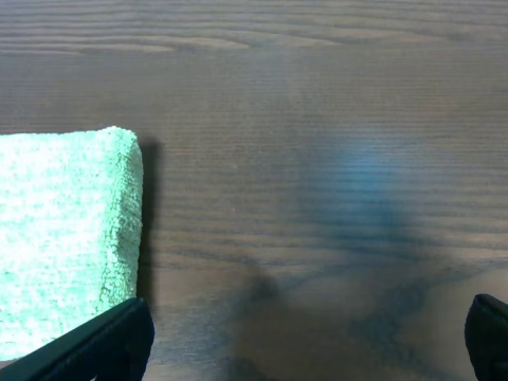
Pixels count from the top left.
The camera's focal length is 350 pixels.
### How far is the cloth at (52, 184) from my fingertips?
about 15.0 centimeters

